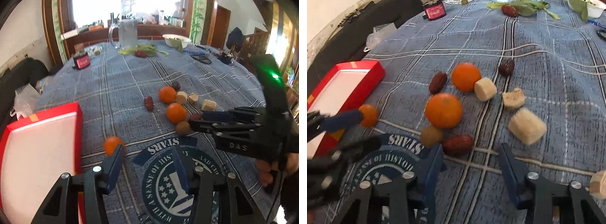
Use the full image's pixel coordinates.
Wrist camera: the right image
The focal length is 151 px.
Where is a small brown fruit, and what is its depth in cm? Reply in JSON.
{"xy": [431, 136], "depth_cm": 12.7}
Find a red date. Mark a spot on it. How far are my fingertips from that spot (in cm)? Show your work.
Where the fingertips would meet: pixel (470, 151), depth ≈ 12.9 cm
Red date: pixel (458, 145), depth ≈ 11.9 cm
Ahead = object depth − fingertip depth = 11.9 − 12.9 = -1.0 cm
Right of the fingertips ≈ -1.0 cm
Down from the fingertips ≈ -0.8 cm
Distance = √(ahead² + right² + down²) = √((-1.0)² + (-1.0)² + (-0.8)²) = 1.6 cm
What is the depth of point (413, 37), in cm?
31.5
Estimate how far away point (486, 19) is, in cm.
28.0
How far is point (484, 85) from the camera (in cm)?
14.4
